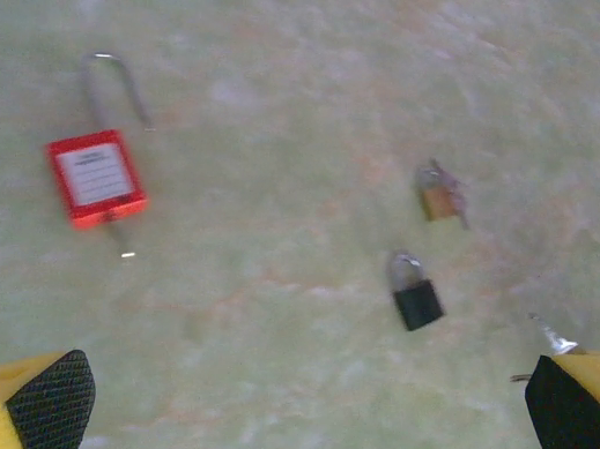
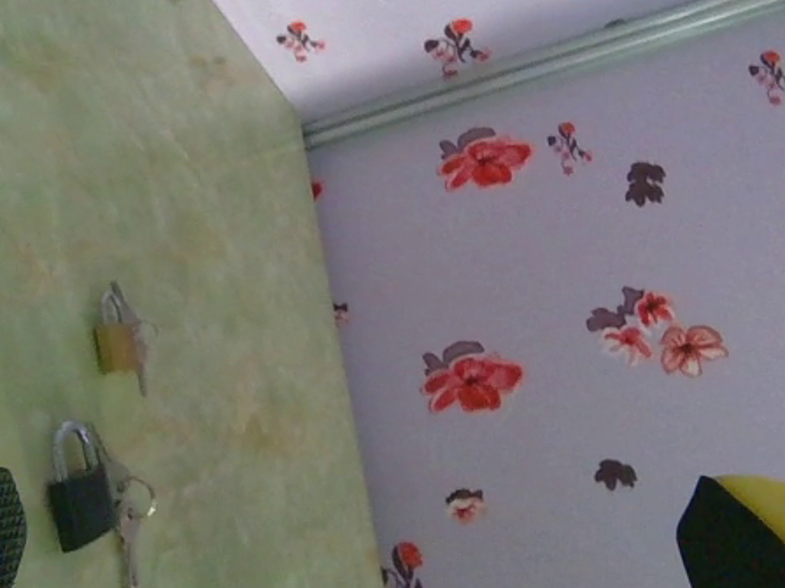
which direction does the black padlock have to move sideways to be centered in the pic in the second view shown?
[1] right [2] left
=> [1] right
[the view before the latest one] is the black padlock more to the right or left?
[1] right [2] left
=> [1] right
